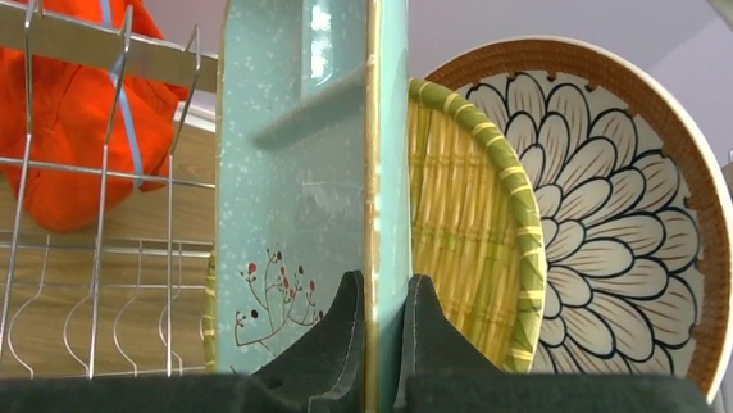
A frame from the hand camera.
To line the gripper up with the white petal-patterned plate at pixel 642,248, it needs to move 0.094 metres right.
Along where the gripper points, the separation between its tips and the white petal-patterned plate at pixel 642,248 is 0.033 metres.
